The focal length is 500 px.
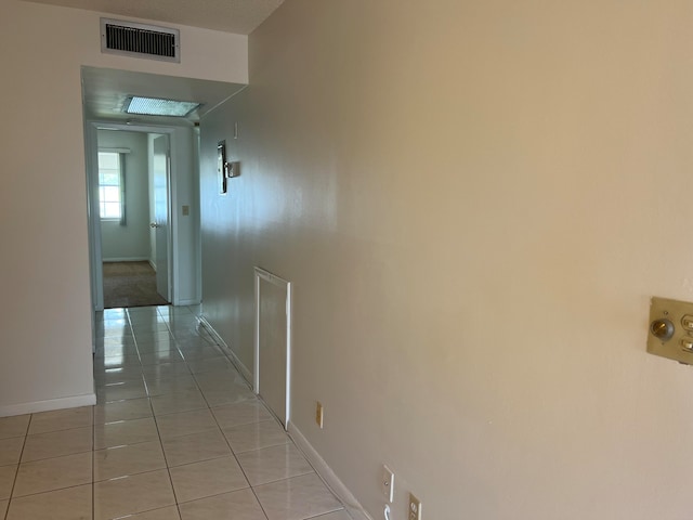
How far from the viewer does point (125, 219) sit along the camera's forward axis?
384 inches

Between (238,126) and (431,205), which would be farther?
(238,126)

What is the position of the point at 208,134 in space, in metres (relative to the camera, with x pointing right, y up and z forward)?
(-1.27, 1.15, 4.62)

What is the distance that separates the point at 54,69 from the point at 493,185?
2.86 meters

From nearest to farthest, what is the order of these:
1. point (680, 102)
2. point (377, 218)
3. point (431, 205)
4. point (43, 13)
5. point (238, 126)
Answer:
point (680, 102)
point (431, 205)
point (377, 218)
point (43, 13)
point (238, 126)

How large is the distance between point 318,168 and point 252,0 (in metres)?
1.19

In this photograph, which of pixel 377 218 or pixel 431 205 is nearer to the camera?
pixel 431 205

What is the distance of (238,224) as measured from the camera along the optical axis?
3707 millimetres

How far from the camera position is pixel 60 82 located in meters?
3.00

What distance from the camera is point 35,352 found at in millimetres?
3131

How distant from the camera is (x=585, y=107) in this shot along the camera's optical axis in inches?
41.1

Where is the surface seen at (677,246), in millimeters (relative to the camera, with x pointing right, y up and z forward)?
(581, 24, 879)

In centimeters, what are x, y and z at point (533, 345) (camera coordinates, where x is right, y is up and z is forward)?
(45, -20, 120)

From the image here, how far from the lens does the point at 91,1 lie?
9.46 feet

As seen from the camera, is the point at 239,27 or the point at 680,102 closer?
the point at 680,102

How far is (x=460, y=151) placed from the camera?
4.64 ft

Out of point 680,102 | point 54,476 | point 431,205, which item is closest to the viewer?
point 680,102

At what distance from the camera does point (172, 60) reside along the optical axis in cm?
327

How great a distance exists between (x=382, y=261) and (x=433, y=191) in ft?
1.30

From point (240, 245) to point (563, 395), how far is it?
2.90m

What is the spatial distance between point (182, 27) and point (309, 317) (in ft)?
7.07

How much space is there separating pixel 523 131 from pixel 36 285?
304 cm

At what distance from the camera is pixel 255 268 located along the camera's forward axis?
3.34 m
